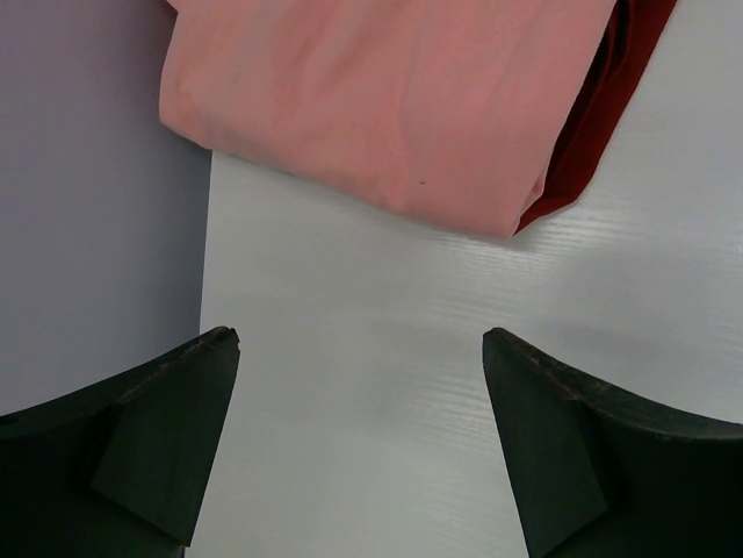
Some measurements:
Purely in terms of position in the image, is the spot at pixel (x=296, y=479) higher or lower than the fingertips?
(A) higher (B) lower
B
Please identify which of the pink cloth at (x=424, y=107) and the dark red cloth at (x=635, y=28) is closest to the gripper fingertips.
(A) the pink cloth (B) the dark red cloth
A
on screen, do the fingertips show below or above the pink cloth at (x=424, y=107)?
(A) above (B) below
B
